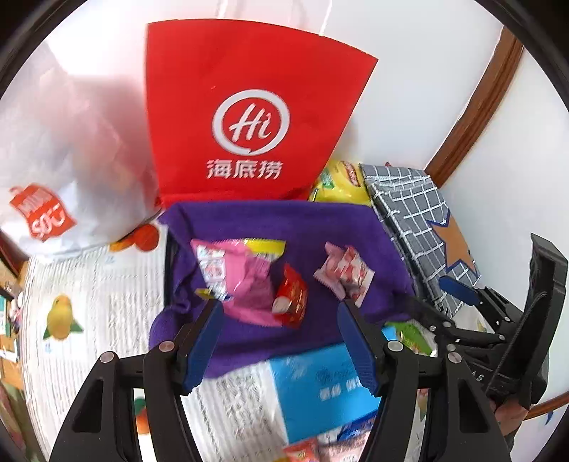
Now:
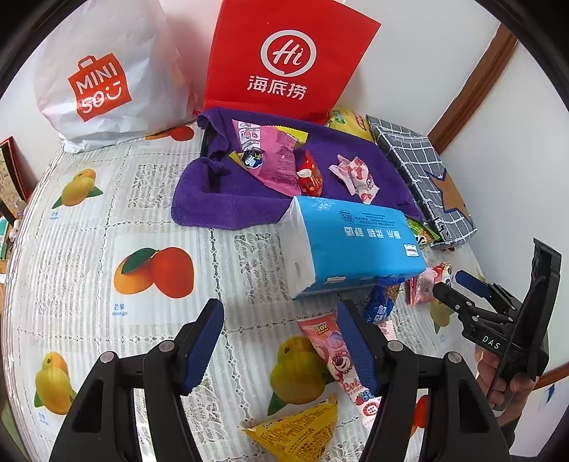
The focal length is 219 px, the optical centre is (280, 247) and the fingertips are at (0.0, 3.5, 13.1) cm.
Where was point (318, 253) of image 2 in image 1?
[291, 424]
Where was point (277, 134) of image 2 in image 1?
[245, 264]
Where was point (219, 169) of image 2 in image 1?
[187, 310]
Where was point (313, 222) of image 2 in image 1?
[288, 394]
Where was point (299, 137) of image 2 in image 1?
[274, 250]
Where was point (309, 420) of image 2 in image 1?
out of view
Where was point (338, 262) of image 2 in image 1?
[310, 427]
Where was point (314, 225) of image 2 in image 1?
[287, 398]
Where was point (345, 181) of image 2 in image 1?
[333, 288]
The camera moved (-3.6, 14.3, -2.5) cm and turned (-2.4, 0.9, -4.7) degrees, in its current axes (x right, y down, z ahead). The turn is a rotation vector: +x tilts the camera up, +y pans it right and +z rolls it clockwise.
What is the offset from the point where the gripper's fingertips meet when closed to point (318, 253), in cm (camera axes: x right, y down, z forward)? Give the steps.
Match in image 1: (291, 424)
Lens distortion: too large to triangulate
Estimated depth ≈ 17.4 cm
Right of the camera = (x − centre x) × depth ÷ focal length = (318 − 280) × 17.4 ÷ 219 = 3.0 cm
Down from the camera = (y − centre y) × depth ÷ focal length = (253 − 247) × 17.4 ÷ 219 = 0.5 cm
From the fingertips = (right, down, depth) − fingertips = (3.0, 0.5, 17.4) − (0.0, 3.5, 13.1) = (3.0, -3.0, 4.3) cm
Would the fingertips close on that exact spot? no
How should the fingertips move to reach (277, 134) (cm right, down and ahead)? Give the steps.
Match in image 1: (245, 264)
Lens distortion: too large to triangulate
Estimated depth ≈ 24.0 cm
Right of the camera ≈ -0.3 cm
Down from the camera ≈ -13.7 cm
From the fingertips = (right, down, depth) − fingertips = (-0.3, -13.7, 24.0) − (0.0, 3.5, 13.1) = (-0.3, -17.2, 10.9) cm
Would the fingertips close on that exact spot? no
